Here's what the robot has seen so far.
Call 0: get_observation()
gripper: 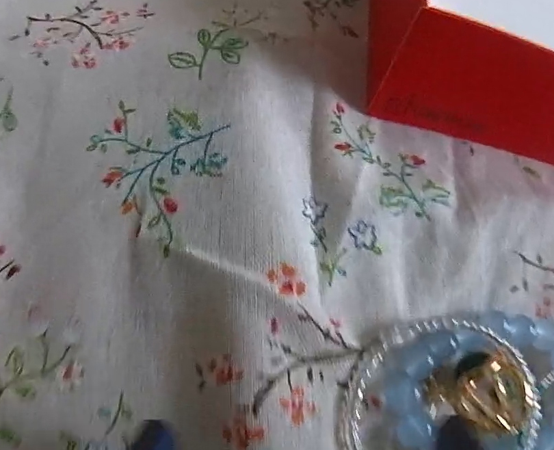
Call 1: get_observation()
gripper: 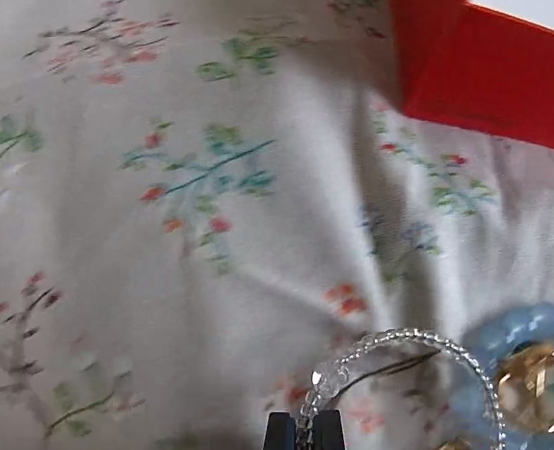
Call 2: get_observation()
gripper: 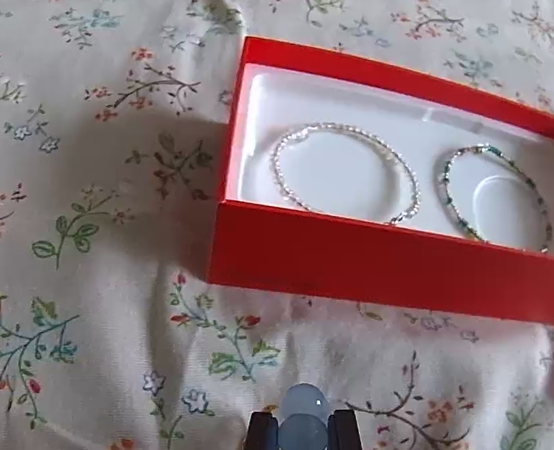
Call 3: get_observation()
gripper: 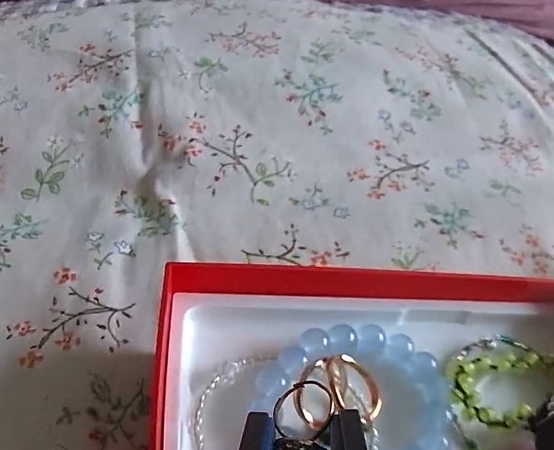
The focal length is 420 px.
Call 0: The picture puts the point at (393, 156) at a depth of 7.0 inches.
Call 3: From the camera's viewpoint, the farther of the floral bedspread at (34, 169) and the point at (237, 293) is the floral bedspread at (34, 169).
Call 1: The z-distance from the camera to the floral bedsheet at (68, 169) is 6.1 inches.
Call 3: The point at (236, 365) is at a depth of 6.7 inches.
